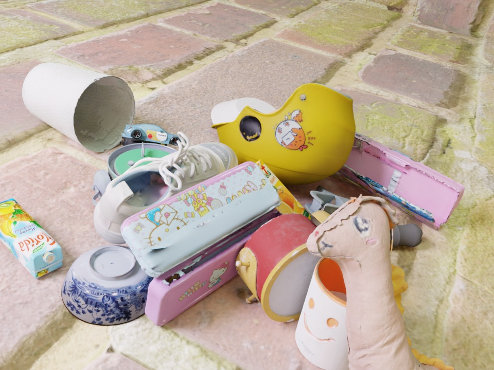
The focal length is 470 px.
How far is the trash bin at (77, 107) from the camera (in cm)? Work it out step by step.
Opposite edges: (30, 71), (125, 127)
Physical size: about 19.5 cm
Size in pixels = sqrt((125 - 30)^2 + (127 - 71)^2) = 110 px
Depth = focal length * physical size / size in pixels = 470 * 19.5 / 110 = 83.3 cm
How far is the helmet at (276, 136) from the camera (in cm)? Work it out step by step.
Opposite edges: (212, 126), (355, 126)
Physical size: about 23.8 cm
Size in pixels = 355 - 212 = 143 px
Depth = focal length * physical size / size in pixels = 470 * 23.8 / 143 = 78.2 cm
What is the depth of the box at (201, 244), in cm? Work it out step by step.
Opposite edges: (140, 268), (280, 198)
Physical size: about 18.6 cm
Size in pixels = sqrt((280 - 140)^2 + (268 - 198)^2) = 157 px
Depth = focal length * physical size / size in pixels = 470 * 18.6 / 157 = 55.7 cm
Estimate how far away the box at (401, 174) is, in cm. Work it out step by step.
Opposite edges: (349, 153), (454, 210)
Physical size: about 20.1 cm
Size in pixels = sqrt((454 - 349)^2 + (210 - 153)^2) = 119 px
Depth = focal length * physical size / size in pixels = 470 * 20.1 / 119 = 79.4 cm
